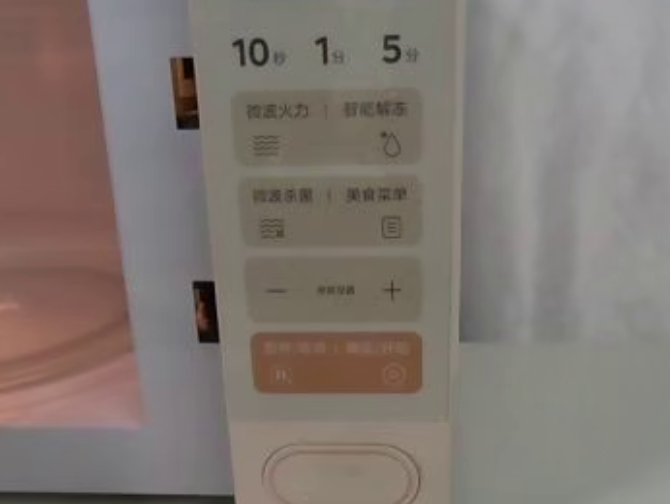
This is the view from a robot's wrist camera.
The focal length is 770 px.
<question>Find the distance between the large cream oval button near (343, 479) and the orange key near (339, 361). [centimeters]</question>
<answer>4.8</answer>
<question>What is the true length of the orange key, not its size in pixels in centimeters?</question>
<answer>5.8</answer>
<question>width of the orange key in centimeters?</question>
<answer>2.3</answer>
